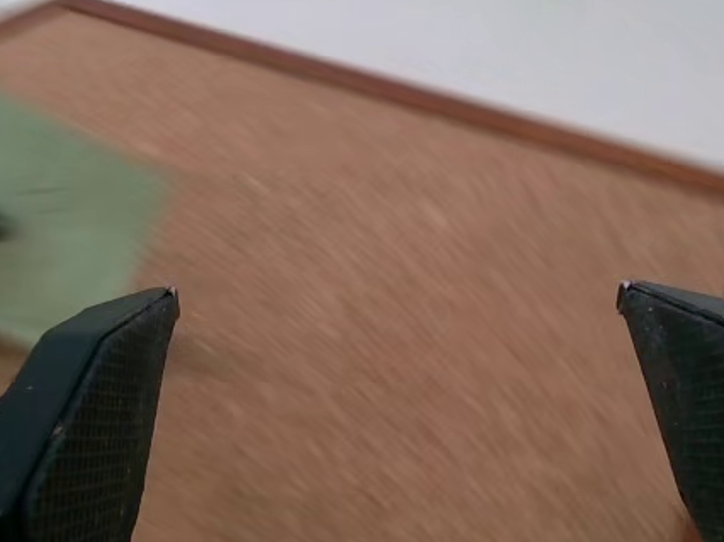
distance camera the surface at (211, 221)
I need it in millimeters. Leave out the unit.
225
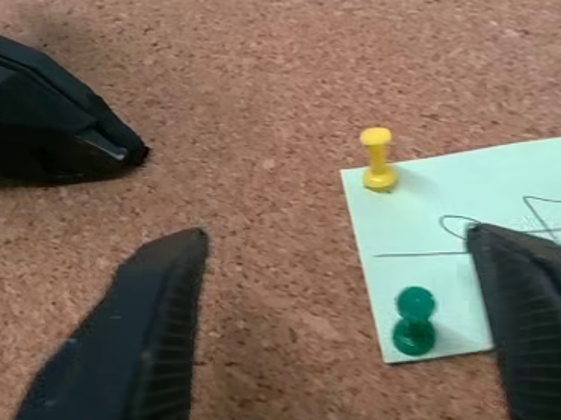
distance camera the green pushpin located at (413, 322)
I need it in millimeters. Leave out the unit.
102
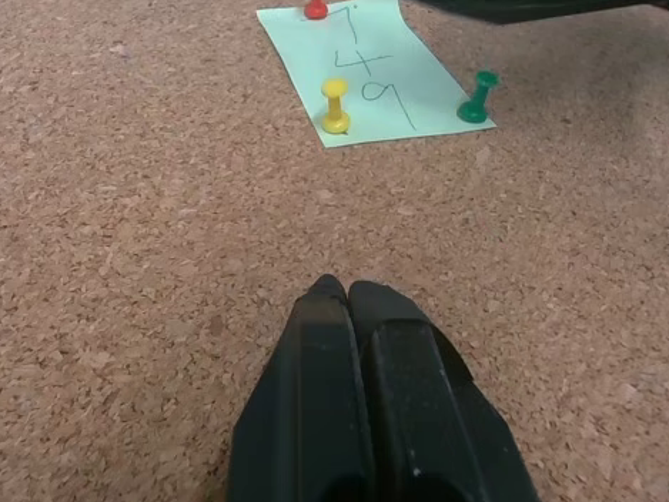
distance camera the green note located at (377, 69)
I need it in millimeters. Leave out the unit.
175
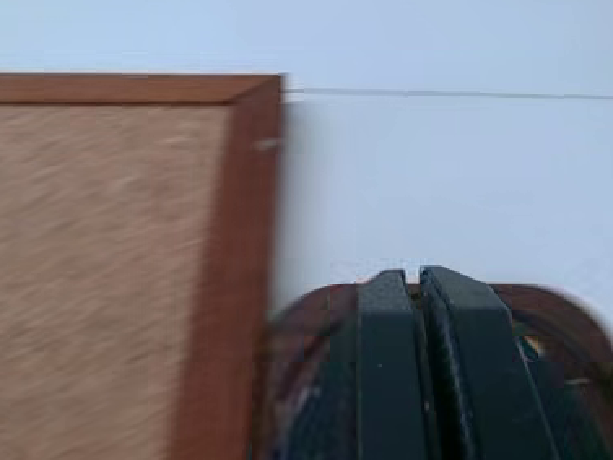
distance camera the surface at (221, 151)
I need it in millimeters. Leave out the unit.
211
